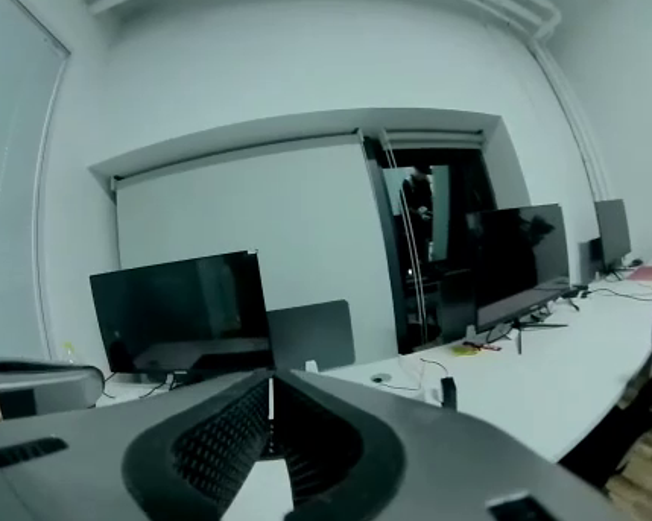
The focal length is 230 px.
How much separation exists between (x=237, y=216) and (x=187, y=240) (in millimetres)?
264

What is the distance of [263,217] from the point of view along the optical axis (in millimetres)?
979

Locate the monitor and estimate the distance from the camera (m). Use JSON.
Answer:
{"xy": [180, 315], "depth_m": 0.598}

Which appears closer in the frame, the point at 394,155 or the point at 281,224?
the point at 281,224

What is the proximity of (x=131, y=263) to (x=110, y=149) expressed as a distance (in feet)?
1.96

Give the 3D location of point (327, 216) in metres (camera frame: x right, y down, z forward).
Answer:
(0.010, -0.194, 1.020)

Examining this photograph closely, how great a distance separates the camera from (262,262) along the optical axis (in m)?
0.97

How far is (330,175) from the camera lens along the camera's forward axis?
1.04m

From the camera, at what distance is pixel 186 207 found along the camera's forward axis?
3.063 feet

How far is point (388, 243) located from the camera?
1.08 meters

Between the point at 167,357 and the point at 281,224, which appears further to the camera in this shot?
the point at 281,224

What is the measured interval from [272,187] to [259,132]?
0.27m

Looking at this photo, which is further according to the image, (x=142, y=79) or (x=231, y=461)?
(x=142, y=79)

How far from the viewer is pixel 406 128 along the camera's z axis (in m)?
1.11

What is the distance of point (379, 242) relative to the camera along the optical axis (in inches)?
41.34

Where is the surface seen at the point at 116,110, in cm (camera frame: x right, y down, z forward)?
(-104.9, -82.4, 76.6)

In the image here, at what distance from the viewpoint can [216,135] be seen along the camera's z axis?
88.3 centimetres

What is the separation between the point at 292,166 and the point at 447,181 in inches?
36.30
